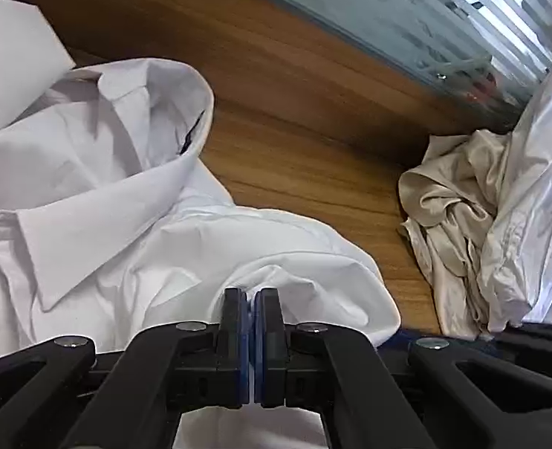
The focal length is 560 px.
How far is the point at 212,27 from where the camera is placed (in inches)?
19.68

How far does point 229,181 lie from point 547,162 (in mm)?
403

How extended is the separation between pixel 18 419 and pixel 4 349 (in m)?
0.276

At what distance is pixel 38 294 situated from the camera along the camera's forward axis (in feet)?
1.066

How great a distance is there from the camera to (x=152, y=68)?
44.3 centimetres

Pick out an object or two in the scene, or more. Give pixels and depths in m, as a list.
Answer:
- wooden desk [303, 144]: 0.665 m

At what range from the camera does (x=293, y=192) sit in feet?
1.989

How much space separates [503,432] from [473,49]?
0.658m

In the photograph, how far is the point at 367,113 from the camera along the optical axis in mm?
683

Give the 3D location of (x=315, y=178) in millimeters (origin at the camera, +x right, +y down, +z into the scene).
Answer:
(46, -53, 646)

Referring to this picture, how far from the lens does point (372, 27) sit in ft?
1.841

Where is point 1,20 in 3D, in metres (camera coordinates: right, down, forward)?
(-0.196, -0.142, 0.339)

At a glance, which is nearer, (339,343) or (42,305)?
(339,343)

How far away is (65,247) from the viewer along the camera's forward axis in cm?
33.6

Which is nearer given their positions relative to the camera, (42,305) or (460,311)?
(42,305)

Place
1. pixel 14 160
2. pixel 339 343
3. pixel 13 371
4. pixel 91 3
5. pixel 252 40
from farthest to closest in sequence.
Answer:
pixel 252 40
pixel 91 3
pixel 14 160
pixel 339 343
pixel 13 371

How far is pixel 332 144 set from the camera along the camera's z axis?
2.323ft

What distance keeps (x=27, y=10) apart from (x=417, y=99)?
48.7 cm
